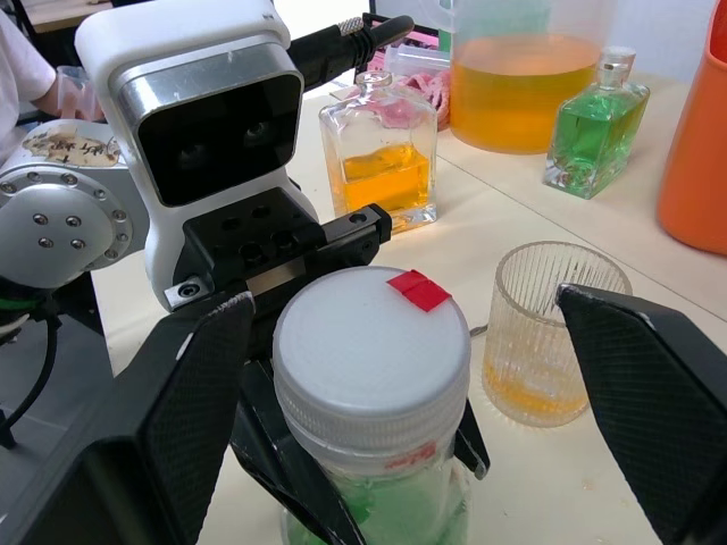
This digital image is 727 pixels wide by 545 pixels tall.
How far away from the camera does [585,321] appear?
3.55 inches

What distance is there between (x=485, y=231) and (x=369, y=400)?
363 mm

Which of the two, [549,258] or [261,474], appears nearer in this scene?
[261,474]

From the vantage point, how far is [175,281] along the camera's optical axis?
0.141 meters

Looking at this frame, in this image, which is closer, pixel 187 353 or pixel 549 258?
pixel 187 353

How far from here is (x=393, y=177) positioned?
393mm

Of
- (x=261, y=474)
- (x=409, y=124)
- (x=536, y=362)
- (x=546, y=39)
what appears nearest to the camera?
(x=261, y=474)

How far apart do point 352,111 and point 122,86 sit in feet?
0.984

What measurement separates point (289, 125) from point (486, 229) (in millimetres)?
331

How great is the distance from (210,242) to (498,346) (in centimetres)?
19.4

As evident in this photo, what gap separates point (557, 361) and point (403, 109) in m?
0.237

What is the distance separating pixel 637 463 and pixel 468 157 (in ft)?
1.625

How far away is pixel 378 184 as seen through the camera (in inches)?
15.47

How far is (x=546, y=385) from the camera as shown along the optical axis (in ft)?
0.828

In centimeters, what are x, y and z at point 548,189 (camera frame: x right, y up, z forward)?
(19.9, 8.2, 47.0)

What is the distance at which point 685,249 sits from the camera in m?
0.380

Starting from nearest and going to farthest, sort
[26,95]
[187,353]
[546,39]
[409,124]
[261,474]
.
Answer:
[187,353], [261,474], [409,124], [546,39], [26,95]

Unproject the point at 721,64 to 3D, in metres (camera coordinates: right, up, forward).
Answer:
(0.254, 0.142, 0.309)

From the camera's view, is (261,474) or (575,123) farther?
(575,123)

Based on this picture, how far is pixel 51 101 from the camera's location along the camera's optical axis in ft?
3.243

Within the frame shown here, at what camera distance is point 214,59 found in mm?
100

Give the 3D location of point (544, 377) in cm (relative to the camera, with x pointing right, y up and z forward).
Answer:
(10.4, -6.2, 24.9)

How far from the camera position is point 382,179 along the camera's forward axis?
15.41 inches
